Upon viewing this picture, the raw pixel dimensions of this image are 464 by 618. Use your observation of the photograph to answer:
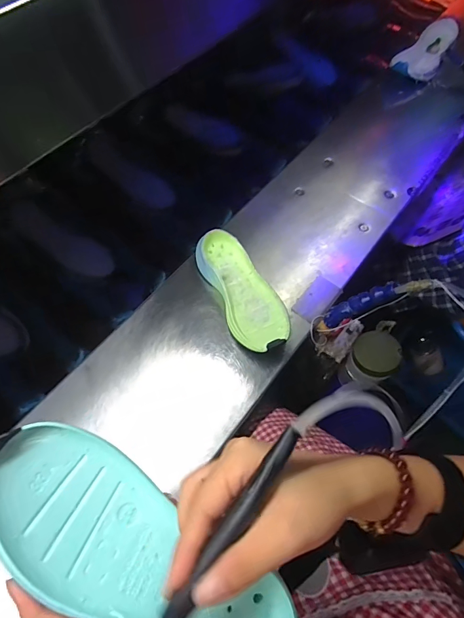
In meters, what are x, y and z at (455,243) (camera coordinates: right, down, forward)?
(0.474, -0.140, 0.801)

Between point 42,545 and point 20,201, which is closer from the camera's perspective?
point 42,545

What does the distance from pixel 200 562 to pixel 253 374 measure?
0.37m

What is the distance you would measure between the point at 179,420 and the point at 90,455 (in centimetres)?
28.0

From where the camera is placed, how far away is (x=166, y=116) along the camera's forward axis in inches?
32.39

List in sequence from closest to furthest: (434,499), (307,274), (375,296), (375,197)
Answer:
(434,499), (375,296), (307,274), (375,197)

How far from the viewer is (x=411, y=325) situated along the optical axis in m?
1.16

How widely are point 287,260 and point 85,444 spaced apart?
483 millimetres

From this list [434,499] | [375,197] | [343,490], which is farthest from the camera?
[375,197]

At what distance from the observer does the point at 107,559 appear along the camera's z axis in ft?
0.81

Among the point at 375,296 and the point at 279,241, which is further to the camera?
the point at 279,241

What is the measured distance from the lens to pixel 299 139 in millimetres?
911

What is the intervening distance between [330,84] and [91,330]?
0.86 m

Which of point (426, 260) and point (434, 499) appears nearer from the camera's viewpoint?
point (434, 499)

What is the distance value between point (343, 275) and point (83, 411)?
460 millimetres

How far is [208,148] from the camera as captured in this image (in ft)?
2.74

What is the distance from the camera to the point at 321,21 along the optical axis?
109.2 centimetres

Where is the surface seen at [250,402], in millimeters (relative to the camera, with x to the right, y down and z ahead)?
(26, 135, 546)

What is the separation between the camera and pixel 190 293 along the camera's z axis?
618 mm

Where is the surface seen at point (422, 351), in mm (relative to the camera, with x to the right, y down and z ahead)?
(575, 128, 1140)

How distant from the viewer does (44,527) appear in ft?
0.79

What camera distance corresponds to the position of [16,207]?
0.68 m

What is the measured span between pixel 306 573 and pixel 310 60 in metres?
1.12
